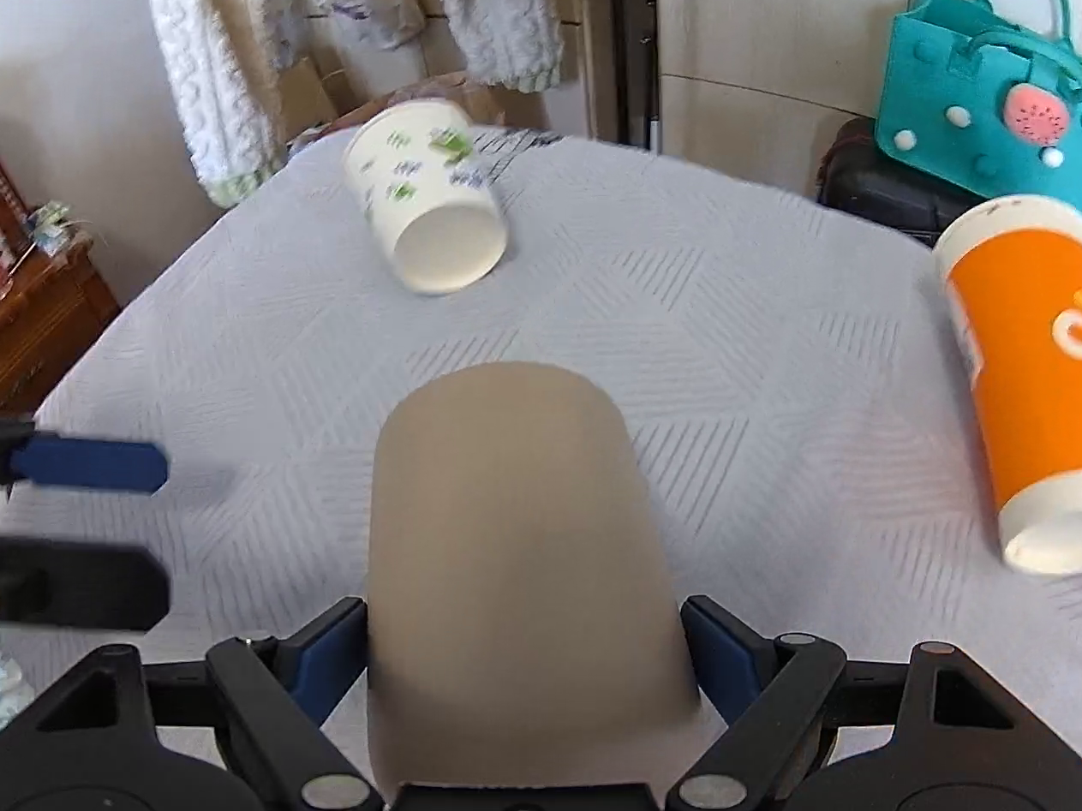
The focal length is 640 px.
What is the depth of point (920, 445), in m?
0.21
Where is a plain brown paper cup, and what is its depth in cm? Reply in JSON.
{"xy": [515, 545], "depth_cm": 11.9}
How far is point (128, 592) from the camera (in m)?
0.11
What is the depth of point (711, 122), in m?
0.83
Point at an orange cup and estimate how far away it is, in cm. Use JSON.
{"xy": [1046, 382], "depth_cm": 16.0}
